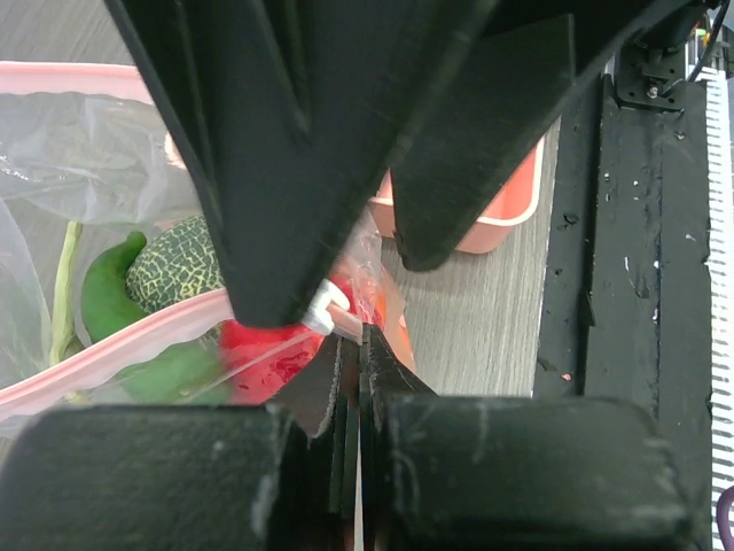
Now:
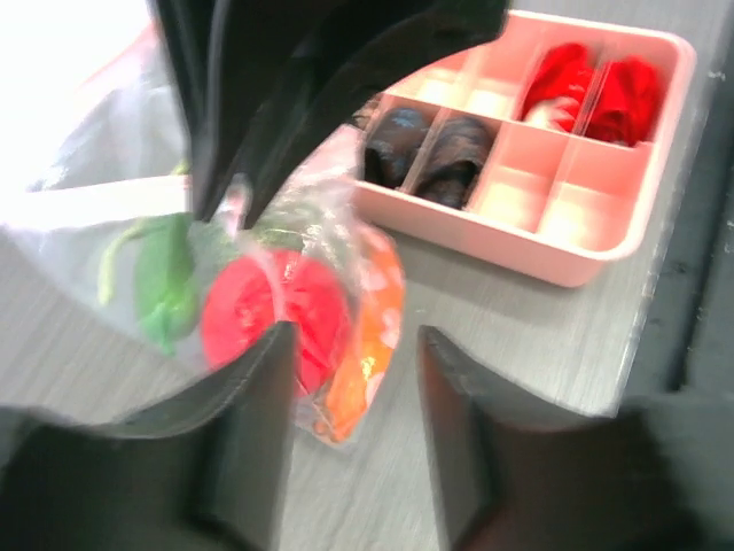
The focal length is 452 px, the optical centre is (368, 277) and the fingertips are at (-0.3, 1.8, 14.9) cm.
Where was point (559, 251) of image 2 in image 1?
[475, 224]
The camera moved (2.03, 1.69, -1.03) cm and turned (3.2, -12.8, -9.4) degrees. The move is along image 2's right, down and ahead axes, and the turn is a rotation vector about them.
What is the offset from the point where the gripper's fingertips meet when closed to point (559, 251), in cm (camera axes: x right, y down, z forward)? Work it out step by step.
In image 1: (475, 224)
Lens distortion: small
Without the rotation = (475, 224) rotated by (-3.2, 12.8, 9.4) degrees = (594, 274)
Disparity in x = 594 - 559 = 35 px
Pixels from centre = 594 - 368 = 226 px
Depth = (focal length * move right - pixels from centre * move ahead) / disparity = (452 * 2.03 - 226 * (-1.03)) / 35 = (917.56 - (-232.78)) / 35 = 1150.34 / 35 = 32.9 cm
Right of the camera = (x - centre x) * depth / focal length = (559 - 368) * 32.9 / 452 = 13.9 cm
Down from the camera = (y - centre y) * depth / focal length = (251 - 277) * 32.9 / 452 = -1.9 cm
From the fingertips = (right, down, depth) - fingertips = (13.9, -1.9, 32.9) - (-0.3, 1.8, 14.9) = (14.2, -3.7, 18.0) cm
Would closing now pinch that exact spot? no
